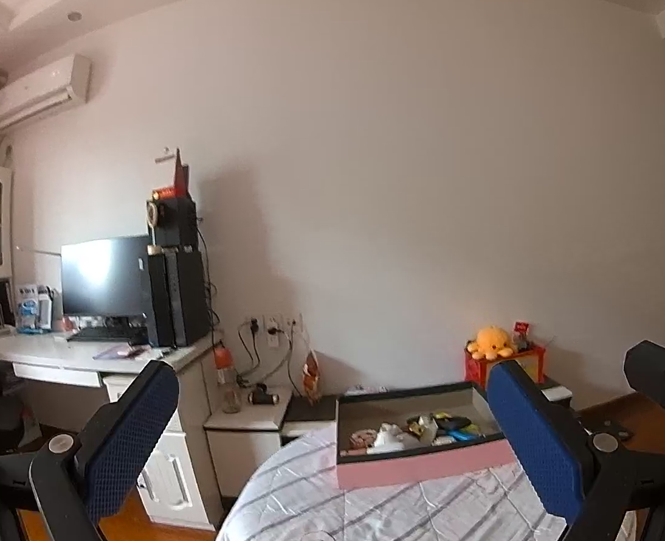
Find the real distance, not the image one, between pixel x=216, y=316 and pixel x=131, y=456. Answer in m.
1.65 meters.
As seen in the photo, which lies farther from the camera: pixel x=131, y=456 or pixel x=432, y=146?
Pixel x=432, y=146.
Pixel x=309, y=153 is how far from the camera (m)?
1.62 meters.
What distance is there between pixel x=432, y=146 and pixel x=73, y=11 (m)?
2.18 meters.
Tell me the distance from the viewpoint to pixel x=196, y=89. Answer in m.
1.63 meters.
